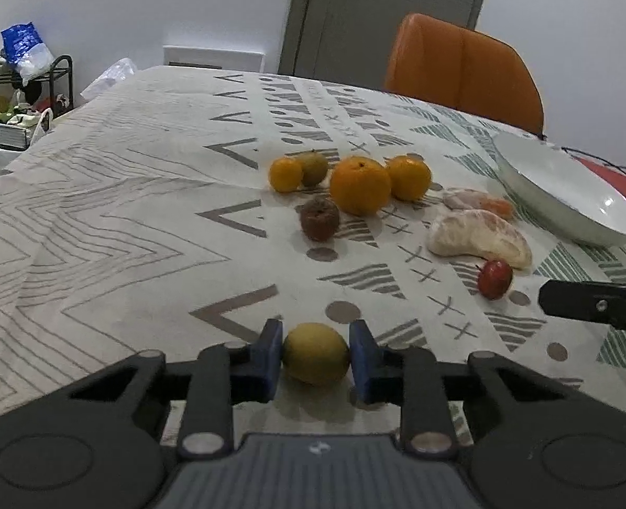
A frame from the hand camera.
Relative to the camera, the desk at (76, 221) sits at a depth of 202 millimeters.
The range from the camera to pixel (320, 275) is 212 millimeters.
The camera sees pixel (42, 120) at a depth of 1229 millimeters.
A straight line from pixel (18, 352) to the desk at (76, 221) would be 98 millimeters long.
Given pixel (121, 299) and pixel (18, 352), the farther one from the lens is pixel (121, 299).
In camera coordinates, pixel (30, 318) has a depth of 143 millimeters.
